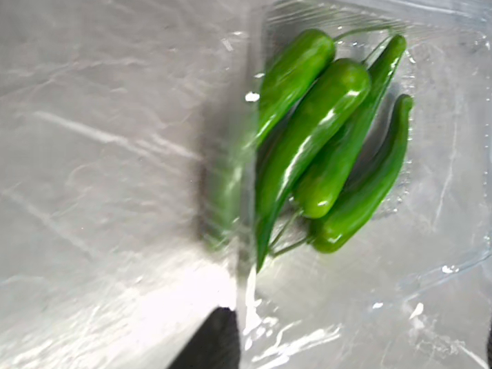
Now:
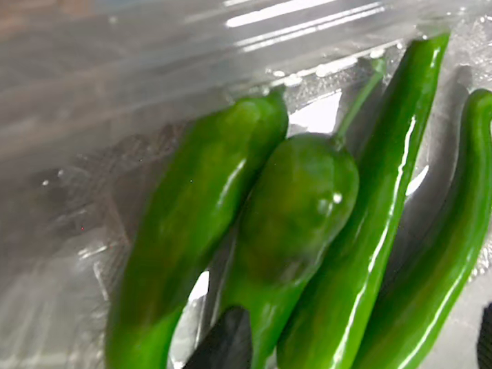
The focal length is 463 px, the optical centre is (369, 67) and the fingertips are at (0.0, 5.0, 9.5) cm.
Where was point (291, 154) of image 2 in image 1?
[340, 67]
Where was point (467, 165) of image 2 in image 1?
[395, 131]
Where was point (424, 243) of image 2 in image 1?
[366, 169]
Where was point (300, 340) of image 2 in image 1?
[310, 183]
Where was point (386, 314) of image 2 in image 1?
[347, 197]
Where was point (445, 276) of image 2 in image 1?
[374, 192]
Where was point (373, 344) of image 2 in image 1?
[342, 202]
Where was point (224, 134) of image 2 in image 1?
[316, 46]
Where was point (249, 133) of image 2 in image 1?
[324, 51]
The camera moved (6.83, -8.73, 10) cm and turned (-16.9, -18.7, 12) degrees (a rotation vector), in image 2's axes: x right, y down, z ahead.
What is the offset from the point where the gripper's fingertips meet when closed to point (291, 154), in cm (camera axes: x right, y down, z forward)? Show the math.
Same point in image 1: (340, 67)
Lens distortion: small
With the camera's turn undone = (340, 67) rotated by (16.9, 18.7, -12) degrees = (482, -87)
Parallax in y = -87 - 154 = -241 px
Pixels from centre = -87 - 67 = -154 px
Depth = (focal length * move down - pixels from centre * move ahead) / parallax = (463 * (-8.73) - (-154) * 10) / (-241) = (-4041.99 - (-1540)) / (-241) = -2501.99 / (-241) = 10.4 cm
Right of the camera ≈ -1.7 cm
Down from the camera ≈ 1.8 cm
Offset = (right, down, depth) - fingertips = (-1.7, 1.8, 10.4) - (0.0, 5.0, 9.5) = (-1.7, -3.2, 0.9) cm
Between the fingers? no
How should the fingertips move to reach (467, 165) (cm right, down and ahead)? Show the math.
Same point in image 1: (395, 131)
Lens distortion: small
With the camera's turn undone = (395, 131) rotated by (16.9, 18.7, -12) degrees = (555, -32)
Parallax in y = -32 - 165 = -197 px
Pixels from centre = -32 - 67 = -99 px
Depth = (focal length * move down - pixels from centre * move ahead) / parallax = (463 * (-8.73) - (-99) * 10) / (-197) = (-4041.99 - (-990)) / (-197) = -3051.99 / (-197) = 15.5 cm
Right of the camera ≈ 3.3 cm
Down from the camera ≈ 3.0 cm
Offset = (right, down, depth) - fingertips = (3.3, 3.0, 15.5) - (0.0, 5.0, 9.5) = (3.3, -2.0, 6.0) cm
Between the fingers? no
